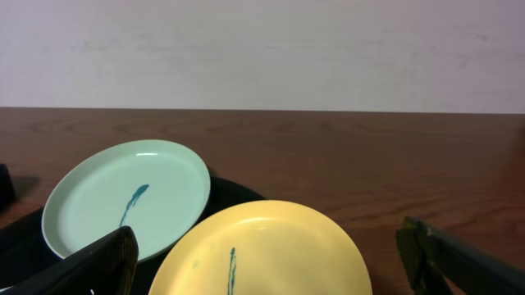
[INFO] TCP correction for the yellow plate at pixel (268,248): 0.8 cm to the right / 13.2 cm down.
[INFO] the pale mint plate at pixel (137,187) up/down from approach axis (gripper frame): 11.6 cm down.
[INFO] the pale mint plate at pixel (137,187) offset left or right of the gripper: 15.7 cm to the left.
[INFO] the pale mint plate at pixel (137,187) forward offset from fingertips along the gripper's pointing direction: 21.2 cm.
